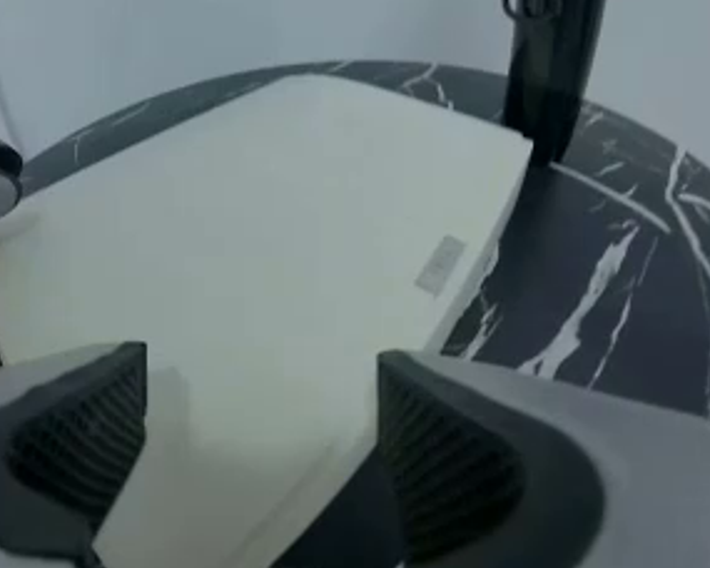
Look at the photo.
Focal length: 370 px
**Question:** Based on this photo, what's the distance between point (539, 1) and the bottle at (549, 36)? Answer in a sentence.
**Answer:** A straight line from point (539, 1) to the bottle at (549, 36) would be 31 mm long.

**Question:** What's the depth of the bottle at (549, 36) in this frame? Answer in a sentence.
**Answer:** From the viewpoint of this photo, the bottle at (549, 36) is 265 mm away.

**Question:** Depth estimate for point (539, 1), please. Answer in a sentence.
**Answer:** In this image, the depth of point (539, 1) is roughly 245 mm.

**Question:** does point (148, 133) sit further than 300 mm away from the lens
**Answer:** Yes

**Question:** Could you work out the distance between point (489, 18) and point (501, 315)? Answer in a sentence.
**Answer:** The segment joining point (489, 18) and point (501, 315) has a length of 668 mm.

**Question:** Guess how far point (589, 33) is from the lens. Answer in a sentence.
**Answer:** The z-distance from the camera to point (589, 33) is 259 mm.

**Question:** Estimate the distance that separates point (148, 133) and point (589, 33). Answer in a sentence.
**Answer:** The distance separating point (148, 133) and point (589, 33) is roughly 459 mm.

